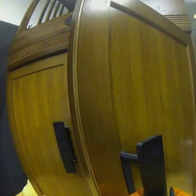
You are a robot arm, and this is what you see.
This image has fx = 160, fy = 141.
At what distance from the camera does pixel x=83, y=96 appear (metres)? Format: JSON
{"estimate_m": 0.132}
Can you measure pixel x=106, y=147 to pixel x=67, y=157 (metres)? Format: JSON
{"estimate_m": 0.224}
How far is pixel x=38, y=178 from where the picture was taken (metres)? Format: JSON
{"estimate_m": 0.375}
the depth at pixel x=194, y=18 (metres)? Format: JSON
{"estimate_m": 1.009}
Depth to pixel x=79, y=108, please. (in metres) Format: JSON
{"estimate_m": 0.129}
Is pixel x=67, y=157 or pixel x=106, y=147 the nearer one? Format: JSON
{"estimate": "pixel x=106, y=147"}
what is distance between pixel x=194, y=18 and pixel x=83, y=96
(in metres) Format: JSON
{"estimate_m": 1.416}
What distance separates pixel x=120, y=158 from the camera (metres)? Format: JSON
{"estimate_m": 0.141}
